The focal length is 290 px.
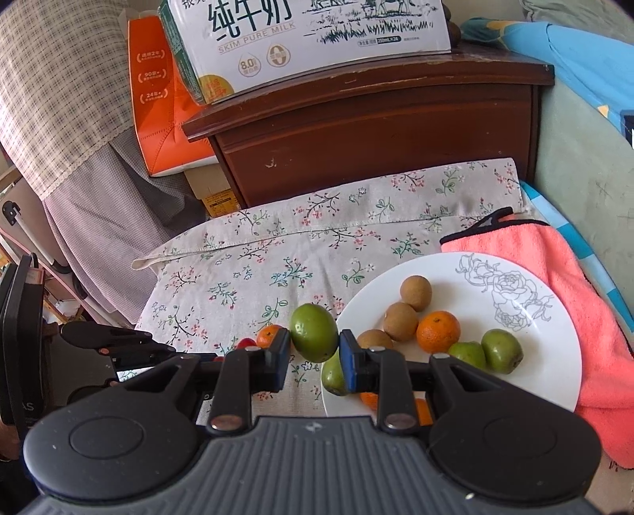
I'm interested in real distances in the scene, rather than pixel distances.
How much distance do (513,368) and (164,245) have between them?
479 mm

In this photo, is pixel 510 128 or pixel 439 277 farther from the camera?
pixel 510 128

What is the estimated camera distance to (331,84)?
0.282 meters

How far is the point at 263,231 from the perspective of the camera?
388mm

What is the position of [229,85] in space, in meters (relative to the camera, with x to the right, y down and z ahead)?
(-0.114, -0.249, 0.339)

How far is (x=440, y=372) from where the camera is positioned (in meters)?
0.077

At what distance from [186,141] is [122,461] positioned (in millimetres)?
509

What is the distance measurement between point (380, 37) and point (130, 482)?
42.6cm

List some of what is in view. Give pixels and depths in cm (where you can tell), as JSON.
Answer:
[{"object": "milk carton", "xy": [300, 36], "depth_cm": 28.9}, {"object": "green fruit", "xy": [313, 331], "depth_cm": 13.5}, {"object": "pink towel", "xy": [586, 300]}, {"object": "white plate", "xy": [547, 357], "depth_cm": 16.0}]

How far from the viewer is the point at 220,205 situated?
593mm

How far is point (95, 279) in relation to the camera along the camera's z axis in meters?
0.536

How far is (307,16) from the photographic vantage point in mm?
270

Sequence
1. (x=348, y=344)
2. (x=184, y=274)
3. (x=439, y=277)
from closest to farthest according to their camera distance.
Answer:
(x=348, y=344) < (x=439, y=277) < (x=184, y=274)

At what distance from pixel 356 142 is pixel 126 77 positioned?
48.0cm

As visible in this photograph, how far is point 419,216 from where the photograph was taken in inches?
13.34

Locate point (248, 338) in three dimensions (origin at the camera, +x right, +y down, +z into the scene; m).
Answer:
(-0.059, 0.066, 0.262)

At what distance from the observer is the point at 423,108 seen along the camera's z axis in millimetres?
301

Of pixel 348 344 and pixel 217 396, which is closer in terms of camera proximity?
pixel 217 396
